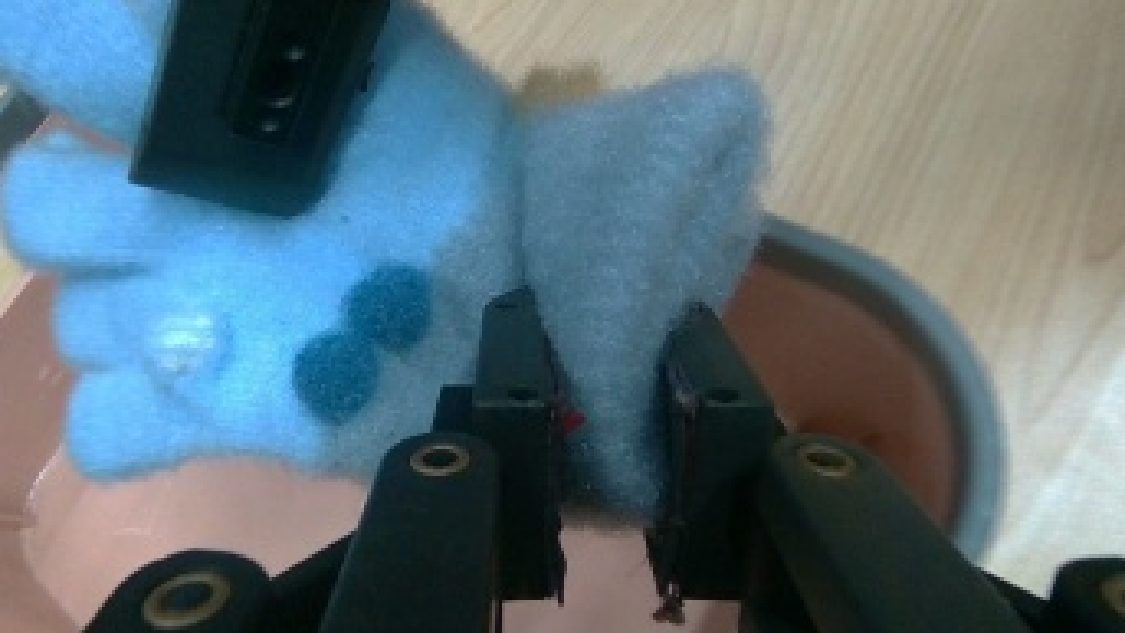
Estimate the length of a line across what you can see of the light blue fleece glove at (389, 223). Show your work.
Physical size ≈ 11.0 cm
Endpoints: (2, 195), (747, 250)
Size in the image = sqrt((747 - 2)^2 + (250 - 195)^2) = 747 px
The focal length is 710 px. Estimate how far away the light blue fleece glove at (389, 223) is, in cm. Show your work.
Distance = focal length * physical size / size in the image = 710 * 11.0 / 747 = 10.5 cm
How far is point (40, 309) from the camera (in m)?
0.239
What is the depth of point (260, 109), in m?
0.093
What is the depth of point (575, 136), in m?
0.099
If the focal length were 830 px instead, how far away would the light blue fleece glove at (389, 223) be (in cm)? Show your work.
Distance = focal length * physical size / size in the image = 830 * 11.0 / 747 = 12.2 cm
